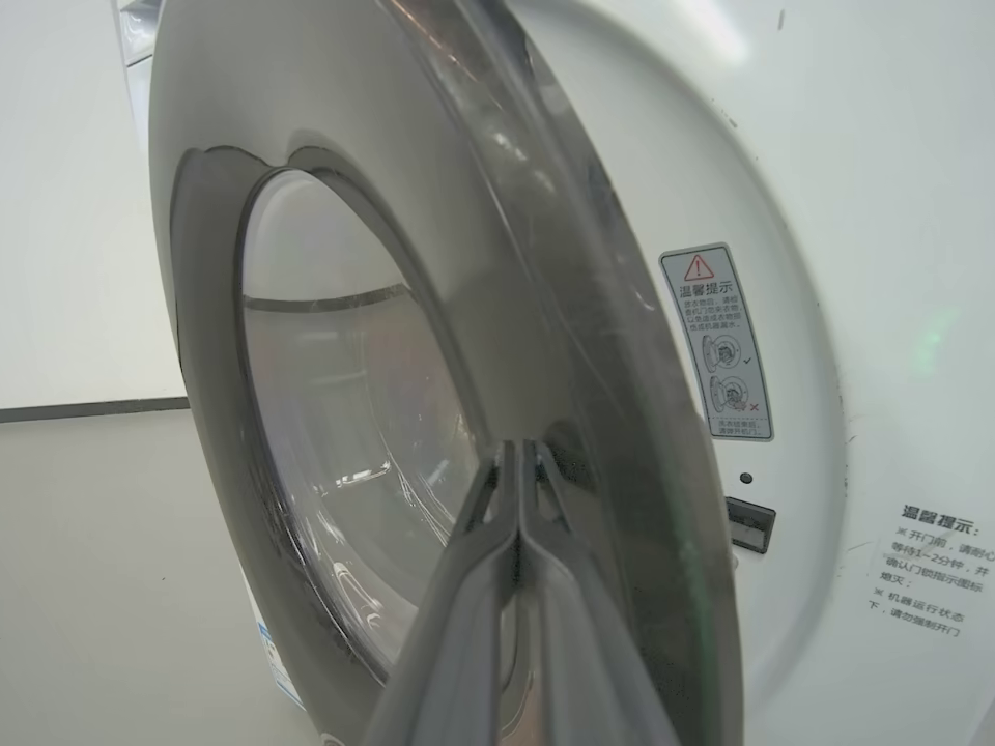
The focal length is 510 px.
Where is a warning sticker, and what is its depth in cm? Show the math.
Position in the image: (717, 341)
Opposite edges: (692, 248), (749, 440)
Span in the image = √((749 - 692)² + (440 - 248)²) = 200 px
True span ≈ 8.4 cm
Depth = focal length · true span / span in the image = 510 · 8.4 / 200 = 21.4 cm
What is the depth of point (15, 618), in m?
0.78
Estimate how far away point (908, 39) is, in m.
0.14
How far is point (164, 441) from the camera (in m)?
1.39
